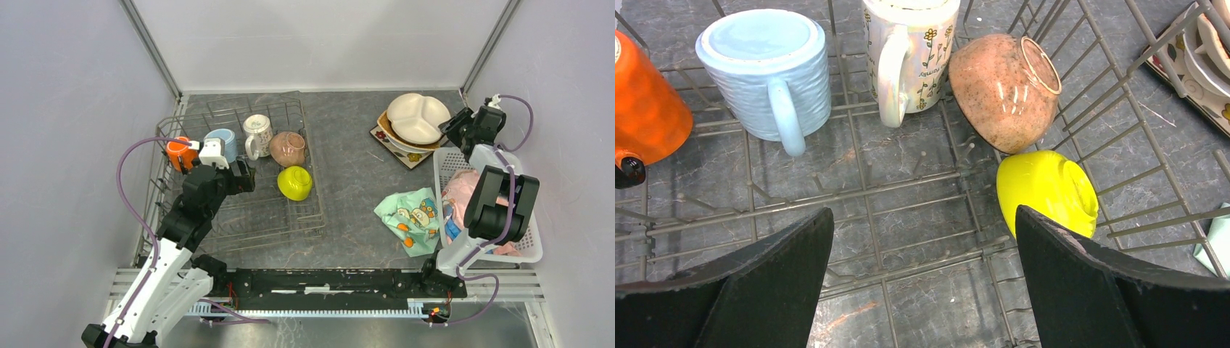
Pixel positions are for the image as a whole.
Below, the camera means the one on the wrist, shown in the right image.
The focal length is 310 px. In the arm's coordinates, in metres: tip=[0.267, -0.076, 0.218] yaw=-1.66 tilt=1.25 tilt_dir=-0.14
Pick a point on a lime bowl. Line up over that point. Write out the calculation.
Lime bowl: pixel (1047, 191)
Spot straight below the gripper: (893, 260)
Offset right in the picture ≈ 0.119 m
Offset up in the picture ≈ 0.045 m
Picture right, in the arm's axes = (cos(yaw), sin(yaw)) = (cos(-1.66), sin(-1.66)) = (-0.089, -0.996)
Picture up, in the arm's axes = (-sin(yaw), cos(yaw)) = (0.996, -0.089)
Move = offset right × picture right + offset up × picture up = 0.119 × (-0.089, -0.996) + 0.045 × (0.996, -0.089) = (0.034, -0.123) m
Goal = tip + move = (0.267, -0.076) + (0.034, -0.123) = (0.301, -0.199) m
Distance to move = √(0.034² + (-0.123)²) = 0.128 m
Lined up before moving (within 0.02 m)? 0.128 ≥ 0.02, so no
